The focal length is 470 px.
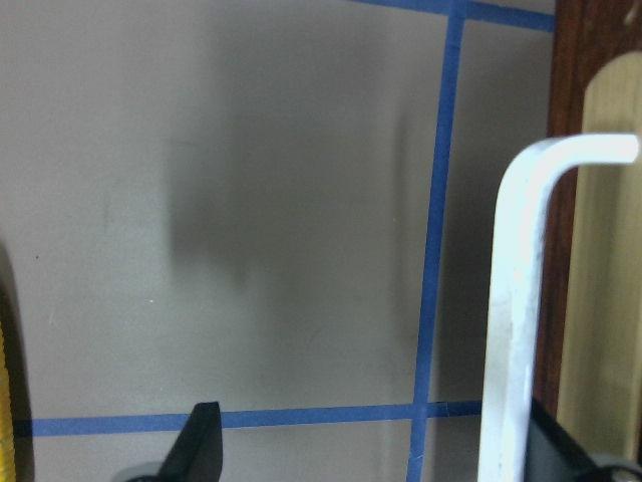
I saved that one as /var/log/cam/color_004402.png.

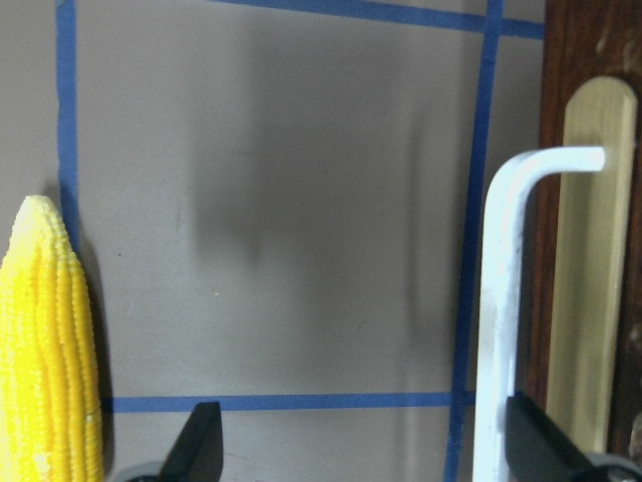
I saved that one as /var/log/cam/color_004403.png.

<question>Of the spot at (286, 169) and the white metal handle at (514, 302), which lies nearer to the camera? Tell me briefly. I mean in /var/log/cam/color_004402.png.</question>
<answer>Should be the white metal handle at (514, 302).</answer>
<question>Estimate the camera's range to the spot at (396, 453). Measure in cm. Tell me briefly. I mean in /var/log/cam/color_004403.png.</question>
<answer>Approximately 31.5 cm.</answer>
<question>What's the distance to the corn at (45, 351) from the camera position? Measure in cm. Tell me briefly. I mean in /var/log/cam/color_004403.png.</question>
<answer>I'd estimate 22.7 cm.</answer>
